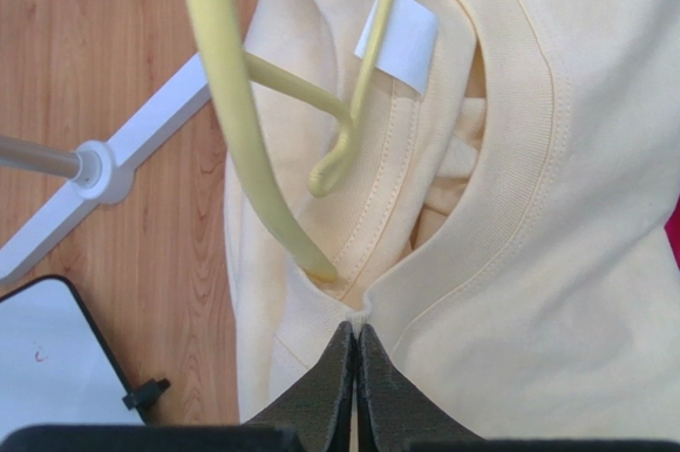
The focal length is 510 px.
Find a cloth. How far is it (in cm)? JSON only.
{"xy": [528, 312], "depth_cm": 18.8}
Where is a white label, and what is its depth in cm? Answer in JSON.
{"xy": [409, 36], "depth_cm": 16.6}
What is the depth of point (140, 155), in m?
0.470
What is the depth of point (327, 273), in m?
0.162
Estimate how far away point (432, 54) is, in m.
0.172
